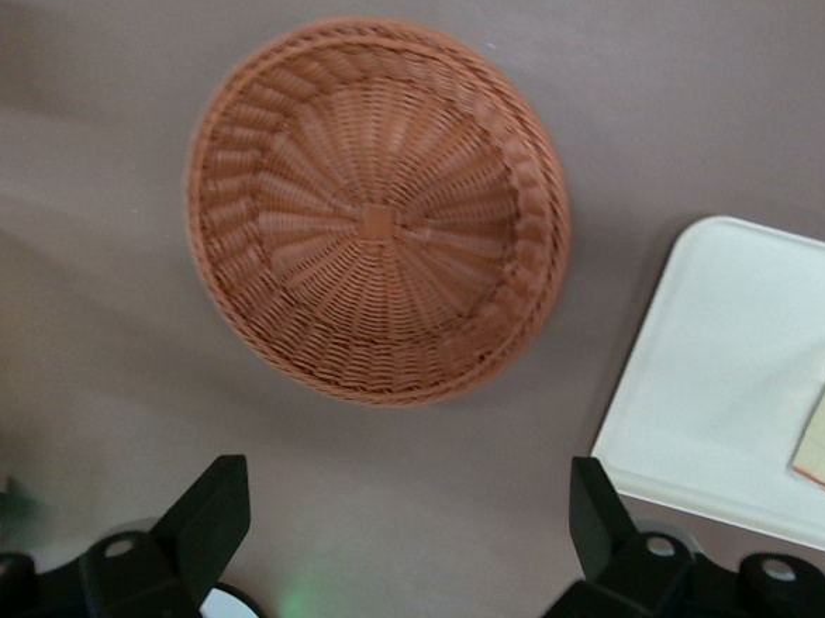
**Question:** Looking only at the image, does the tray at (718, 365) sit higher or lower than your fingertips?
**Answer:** Higher.

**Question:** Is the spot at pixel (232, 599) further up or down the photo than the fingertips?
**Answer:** Down.

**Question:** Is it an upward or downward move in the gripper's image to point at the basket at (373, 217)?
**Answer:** Up.

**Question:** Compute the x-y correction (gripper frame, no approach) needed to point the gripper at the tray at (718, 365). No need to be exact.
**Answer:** Right 24 centimetres; down 6 centimetres.

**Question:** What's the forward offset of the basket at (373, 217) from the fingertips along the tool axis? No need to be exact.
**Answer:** 29 centimetres.

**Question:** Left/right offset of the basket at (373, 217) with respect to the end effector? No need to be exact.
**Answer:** Left 5 centimetres.

